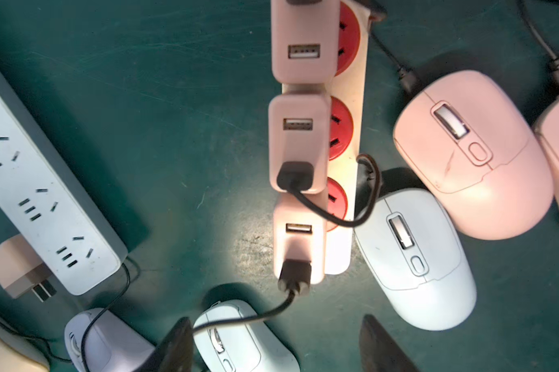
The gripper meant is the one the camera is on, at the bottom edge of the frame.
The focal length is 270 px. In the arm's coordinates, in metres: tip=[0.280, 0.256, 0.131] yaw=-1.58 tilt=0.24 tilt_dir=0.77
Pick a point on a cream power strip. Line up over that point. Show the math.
Cream power strip: pixel (341, 256)
Where the gripper would land: (292, 290)
Offset right in the image ≈ 0.027 m
Offset up in the image ≈ -0.023 m (measured in the arm's xy plane; from this camera angle, the point appears above the landing spot)
Image right, in the arm's axes = (cos(yaw), sin(yaw)) = (cos(-1.58), sin(-1.58)) = (-0.009, -1.000)
Image up, in the arm's axes = (-sin(yaw), cos(yaw)) = (1.000, -0.009)
Move = offset right × image right + offset up × image up = 0.027 × (-0.009, -1.000) + (-0.023) × (1.000, -0.009) = (-0.023, -0.027) m
Target = tip + move = (0.280, 0.256) + (-0.023, -0.027) = (0.257, 0.229) m
Length of the move = √((-0.023)² + (-0.027)²) = 0.035 m
Lined up before the move (within 0.02 m)? 0.035 ≥ 0.02, so no
